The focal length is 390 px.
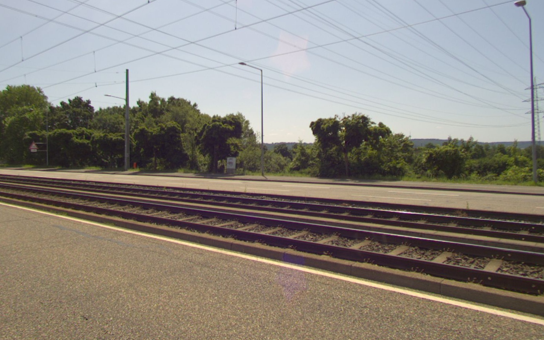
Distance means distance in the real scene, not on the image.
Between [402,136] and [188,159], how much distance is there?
20.9 meters

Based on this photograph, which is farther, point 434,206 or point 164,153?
point 164,153

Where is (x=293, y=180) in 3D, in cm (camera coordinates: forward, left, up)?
(2646, -139, -70)

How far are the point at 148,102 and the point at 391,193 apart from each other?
198 ft

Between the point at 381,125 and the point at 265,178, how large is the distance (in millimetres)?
8879

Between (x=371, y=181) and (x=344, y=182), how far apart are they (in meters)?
2.29

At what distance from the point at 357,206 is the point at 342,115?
15.7 metres

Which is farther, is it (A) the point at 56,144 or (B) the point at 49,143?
(B) the point at 49,143

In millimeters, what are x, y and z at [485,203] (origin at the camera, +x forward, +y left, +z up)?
(13137, -6830, -1009)

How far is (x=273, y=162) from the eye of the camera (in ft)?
148

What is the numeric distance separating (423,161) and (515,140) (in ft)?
18.0

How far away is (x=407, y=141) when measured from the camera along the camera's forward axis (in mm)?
32312

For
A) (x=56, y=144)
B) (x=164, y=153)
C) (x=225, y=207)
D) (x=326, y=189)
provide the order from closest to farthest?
(x=225, y=207) < (x=326, y=189) < (x=164, y=153) < (x=56, y=144)

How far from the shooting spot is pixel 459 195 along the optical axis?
54.3ft

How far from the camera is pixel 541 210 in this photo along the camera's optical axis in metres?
11.0

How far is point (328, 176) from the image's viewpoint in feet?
90.9

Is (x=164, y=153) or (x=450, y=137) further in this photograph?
(x=164, y=153)

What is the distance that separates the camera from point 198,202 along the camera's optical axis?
12501mm

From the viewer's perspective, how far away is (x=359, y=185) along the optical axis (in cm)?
2262

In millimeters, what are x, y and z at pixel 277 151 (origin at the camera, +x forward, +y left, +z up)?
(45491, -544, 2068)

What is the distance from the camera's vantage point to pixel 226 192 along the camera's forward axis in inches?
671

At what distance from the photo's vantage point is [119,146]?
44.5 metres

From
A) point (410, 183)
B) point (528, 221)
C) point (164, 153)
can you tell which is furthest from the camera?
point (164, 153)
